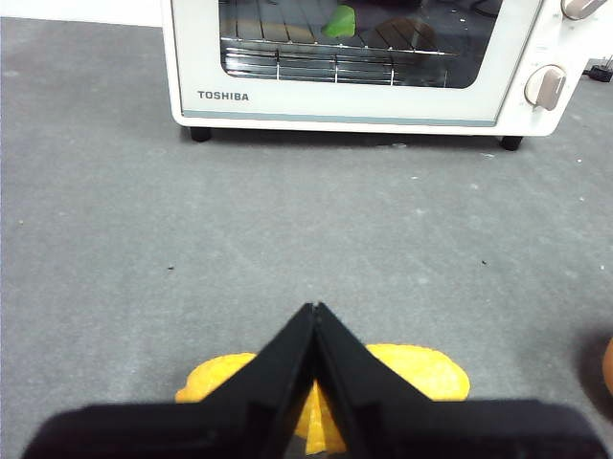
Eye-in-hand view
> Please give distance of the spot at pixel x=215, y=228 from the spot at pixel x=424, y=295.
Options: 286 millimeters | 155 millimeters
155 millimeters
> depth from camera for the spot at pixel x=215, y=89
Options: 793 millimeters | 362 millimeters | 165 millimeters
362 millimeters
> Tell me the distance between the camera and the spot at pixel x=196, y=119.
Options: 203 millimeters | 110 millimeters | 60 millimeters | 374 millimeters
374 millimeters
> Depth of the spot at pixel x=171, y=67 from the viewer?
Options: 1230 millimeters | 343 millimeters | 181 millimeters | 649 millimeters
343 millimeters
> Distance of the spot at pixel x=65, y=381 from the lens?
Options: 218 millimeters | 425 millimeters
218 millimeters
